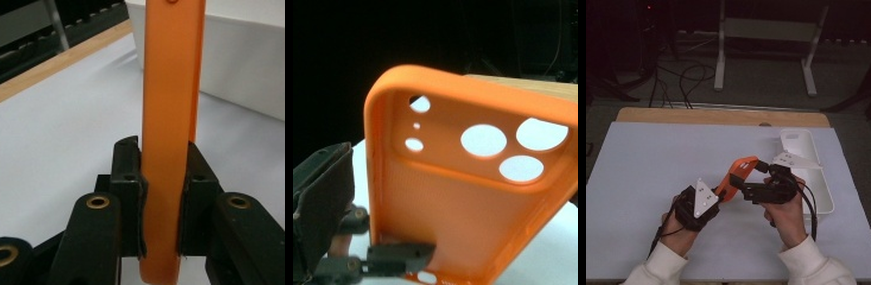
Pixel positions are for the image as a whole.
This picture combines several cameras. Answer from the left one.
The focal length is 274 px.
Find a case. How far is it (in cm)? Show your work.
Location: (171, 94)
Endpoints: (142, 141), (188, 144)
Span in pixels = sqrt((188 - 142)^2 + (144 - 141)^2) = 46 px
Real span ≈ 1.3 cm
Distance = focal length * real span / span in pixels = 274 * 1.3 / 46 = 7.7 cm
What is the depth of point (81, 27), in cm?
227.5
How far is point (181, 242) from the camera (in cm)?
8.6
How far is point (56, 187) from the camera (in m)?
0.262
